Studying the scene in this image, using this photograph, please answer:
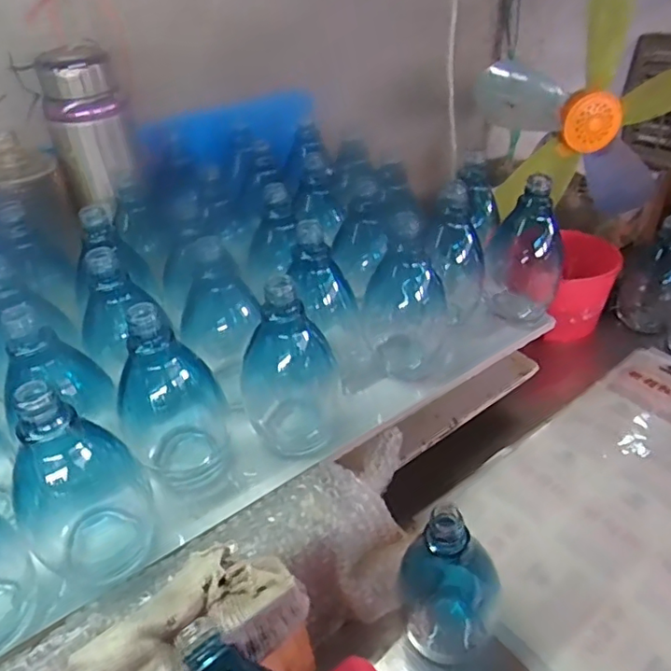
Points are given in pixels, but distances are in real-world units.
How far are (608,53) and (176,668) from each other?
0.750 meters

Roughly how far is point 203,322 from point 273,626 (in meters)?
0.241

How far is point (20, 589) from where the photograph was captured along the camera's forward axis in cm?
34.7

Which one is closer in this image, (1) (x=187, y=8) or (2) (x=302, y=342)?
(2) (x=302, y=342)

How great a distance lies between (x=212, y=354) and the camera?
1.579 ft

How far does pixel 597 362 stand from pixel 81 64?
0.673 metres

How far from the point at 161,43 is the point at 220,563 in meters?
0.568

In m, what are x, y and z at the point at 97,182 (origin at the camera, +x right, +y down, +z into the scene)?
(-0.243, -0.156, 0.576)

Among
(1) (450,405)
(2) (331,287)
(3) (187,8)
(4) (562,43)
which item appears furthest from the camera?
(4) (562,43)

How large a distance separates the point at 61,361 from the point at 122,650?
0.185m

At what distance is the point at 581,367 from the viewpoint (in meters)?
0.720

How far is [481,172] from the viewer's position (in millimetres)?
545

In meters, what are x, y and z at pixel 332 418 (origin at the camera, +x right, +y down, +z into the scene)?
(-0.002, 0.067, 0.449)

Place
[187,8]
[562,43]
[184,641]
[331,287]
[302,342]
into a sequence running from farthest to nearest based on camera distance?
[562,43], [187,8], [331,287], [302,342], [184,641]

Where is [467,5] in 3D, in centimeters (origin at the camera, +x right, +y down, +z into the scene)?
(21.0, -52.6, 88.9)

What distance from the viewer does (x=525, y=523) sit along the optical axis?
502 mm

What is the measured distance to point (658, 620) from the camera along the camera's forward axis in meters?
0.429

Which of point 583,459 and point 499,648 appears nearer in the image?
point 499,648

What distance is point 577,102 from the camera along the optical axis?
0.723 m

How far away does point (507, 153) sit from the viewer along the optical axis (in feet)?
3.516

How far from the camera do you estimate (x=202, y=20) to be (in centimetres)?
64.9

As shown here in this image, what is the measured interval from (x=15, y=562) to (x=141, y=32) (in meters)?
0.543

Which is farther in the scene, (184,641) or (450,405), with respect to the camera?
(450,405)
